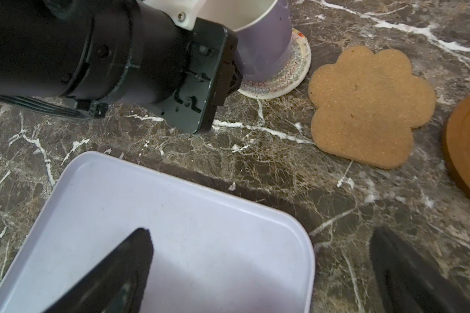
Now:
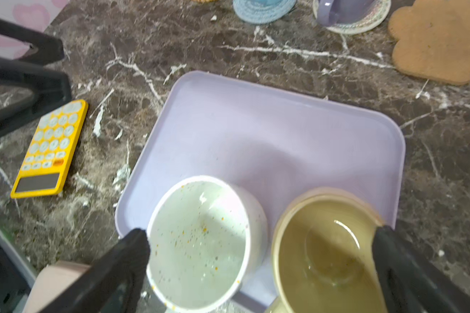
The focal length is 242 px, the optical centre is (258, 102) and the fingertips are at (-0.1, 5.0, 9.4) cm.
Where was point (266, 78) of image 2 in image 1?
[170, 157]
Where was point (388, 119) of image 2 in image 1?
[297, 224]
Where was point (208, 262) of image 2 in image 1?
out of view
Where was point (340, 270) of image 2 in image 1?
out of view
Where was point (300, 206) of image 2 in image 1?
out of view
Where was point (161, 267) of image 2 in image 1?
out of view
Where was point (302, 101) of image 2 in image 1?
[202, 195]
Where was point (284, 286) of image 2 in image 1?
out of view
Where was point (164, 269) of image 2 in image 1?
out of view
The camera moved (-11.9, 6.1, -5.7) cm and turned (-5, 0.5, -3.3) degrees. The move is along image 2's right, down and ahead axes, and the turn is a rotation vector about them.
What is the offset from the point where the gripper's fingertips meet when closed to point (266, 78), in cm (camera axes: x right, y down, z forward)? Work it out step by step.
Match in image 1: (170, 157)
Lens distortion: small
With the camera's turn undone = (170, 157) rotated by (5, -0.5, 3.3) degrees = (167, 130)
Shift in x = 167 - 266 = -99 px
Pixels from centre = 167 - 258 = -91 px
Depth = (focal length · move right - pixels from centre · move ahead) / shift = (242 · (-11.9) - (-91) · (-5.7)) / (-99) = (-2879.8 - 518.7) / (-99) = -3398.5 / (-99) = 34.3 cm
Right of the camera ≈ 1.1 cm
Down from the camera ≈ -3.1 cm
Offset = (right, down, depth) - fingertips = (1.1, -3.1, 34.3) - (-0.1, 5.0, 9.4) = (1.2, -8.1, 24.9) cm
Is that point where the fingertips would close? no
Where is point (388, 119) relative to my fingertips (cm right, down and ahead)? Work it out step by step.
Match in image 1: (297, 224)
Lens distortion: small
With the camera's turn undone = (297, 224) rotated by (5, -0.5, 3.3) degrees = (287, 200)
Shift in x = 287 - 388 = -101 px
Pixels from centre = 287 - 258 = 29 px
Depth = (focal length · move right - pixels from centre · move ahead) / shift = (242 · (-11.9) - 29 · (-5.7)) / (-101) = (-2879.8 - (-165.3)) / (-101) = -2714.5 / (-101) = 26.9 cm
Right of the camera ≈ 14.4 cm
Down from the camera ≈ 1.7 cm
Offset = (right, down, depth) - fingertips = (14.4, 1.7, 26.9) - (-0.1, 5.0, 9.4) = (14.5, -3.3, 17.5) cm
Is that point where the fingertips would close? no
